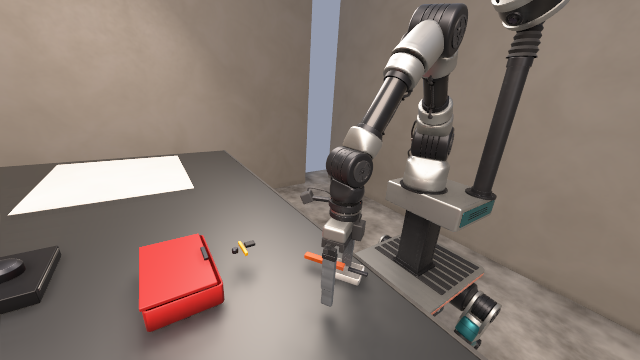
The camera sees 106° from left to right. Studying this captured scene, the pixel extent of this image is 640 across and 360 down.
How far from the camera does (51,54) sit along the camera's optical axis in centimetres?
180.0

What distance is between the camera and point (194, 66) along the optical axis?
7.607 feet

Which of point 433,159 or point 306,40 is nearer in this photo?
point 433,159

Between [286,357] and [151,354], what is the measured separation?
229mm

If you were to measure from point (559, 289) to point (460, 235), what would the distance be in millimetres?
695

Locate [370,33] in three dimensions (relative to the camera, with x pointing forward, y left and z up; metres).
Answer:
(2.713, -0.559, 1.623)

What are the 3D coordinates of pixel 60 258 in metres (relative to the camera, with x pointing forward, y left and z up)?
(0.626, 0.663, -0.201)

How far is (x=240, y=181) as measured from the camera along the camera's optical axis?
47.93 inches

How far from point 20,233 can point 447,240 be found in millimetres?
2609

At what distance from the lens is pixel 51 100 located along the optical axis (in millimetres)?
1870

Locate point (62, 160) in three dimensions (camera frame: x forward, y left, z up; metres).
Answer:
(2.005, 2.109, 0.160)

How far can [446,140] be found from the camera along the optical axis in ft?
2.412

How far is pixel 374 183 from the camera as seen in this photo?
2990 millimetres

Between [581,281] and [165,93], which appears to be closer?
[581,281]

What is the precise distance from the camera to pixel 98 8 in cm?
186.2

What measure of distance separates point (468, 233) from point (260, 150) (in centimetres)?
232.6

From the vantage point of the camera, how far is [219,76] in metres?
2.463

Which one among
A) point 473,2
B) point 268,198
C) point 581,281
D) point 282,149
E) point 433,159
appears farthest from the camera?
point 282,149

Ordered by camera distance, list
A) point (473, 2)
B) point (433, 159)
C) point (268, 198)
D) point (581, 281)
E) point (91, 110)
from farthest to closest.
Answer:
1. point (91, 110)
2. point (473, 2)
3. point (581, 281)
4. point (268, 198)
5. point (433, 159)

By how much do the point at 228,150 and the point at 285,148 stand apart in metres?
0.709

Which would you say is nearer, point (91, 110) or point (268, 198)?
point (268, 198)

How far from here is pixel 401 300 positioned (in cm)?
56.0

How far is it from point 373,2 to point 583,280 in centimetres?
297.8
